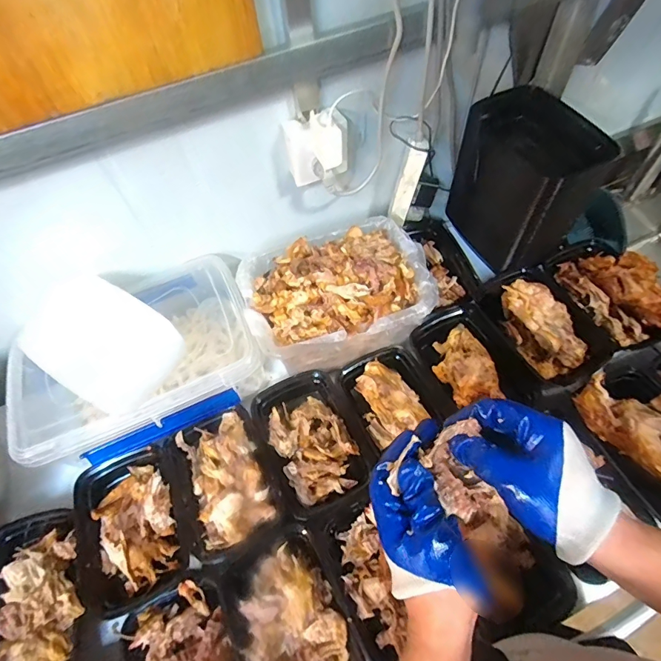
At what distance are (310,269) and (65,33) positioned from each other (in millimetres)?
373

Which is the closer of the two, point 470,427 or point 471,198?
point 470,427

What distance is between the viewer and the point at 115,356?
1.845 ft

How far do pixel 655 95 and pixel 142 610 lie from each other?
1418 mm

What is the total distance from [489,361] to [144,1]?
62.2 cm

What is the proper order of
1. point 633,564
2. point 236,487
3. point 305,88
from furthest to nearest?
point 236,487 > point 305,88 > point 633,564

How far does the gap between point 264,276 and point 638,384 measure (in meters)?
0.61

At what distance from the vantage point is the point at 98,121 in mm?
477

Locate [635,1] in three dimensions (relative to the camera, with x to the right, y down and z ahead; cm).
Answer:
(64.2, -69.2, 86.7)

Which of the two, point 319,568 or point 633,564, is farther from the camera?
point 319,568

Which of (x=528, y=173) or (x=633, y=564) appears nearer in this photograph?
(x=633, y=564)

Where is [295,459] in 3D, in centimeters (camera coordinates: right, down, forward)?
(-5.4, 20.0, 63.5)

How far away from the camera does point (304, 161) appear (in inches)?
24.04

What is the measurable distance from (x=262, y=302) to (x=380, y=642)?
1.568 ft

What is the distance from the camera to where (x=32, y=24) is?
1.271ft

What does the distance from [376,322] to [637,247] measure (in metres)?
1.26

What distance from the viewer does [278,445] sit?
634mm

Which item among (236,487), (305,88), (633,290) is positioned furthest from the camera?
(633,290)

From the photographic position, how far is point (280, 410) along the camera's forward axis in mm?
675

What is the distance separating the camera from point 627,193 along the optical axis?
107.8 centimetres

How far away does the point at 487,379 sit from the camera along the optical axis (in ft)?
2.11

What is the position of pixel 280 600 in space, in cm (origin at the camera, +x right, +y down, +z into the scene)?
(-6.5, 35.1, 53.5)

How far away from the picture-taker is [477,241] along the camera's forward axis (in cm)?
85.0
